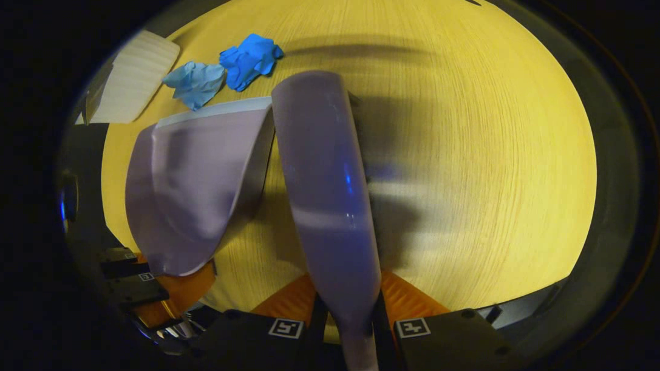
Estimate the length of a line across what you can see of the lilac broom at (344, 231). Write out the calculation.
Physical size ~ 3.4 cm
Edge pixels: (300, 241), (373, 226)
Apparent size = sqrt((373 - 300)**2 + (241 - 226)**2) = 75 px
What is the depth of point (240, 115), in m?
0.129
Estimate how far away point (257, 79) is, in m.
0.118
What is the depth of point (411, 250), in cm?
12.8
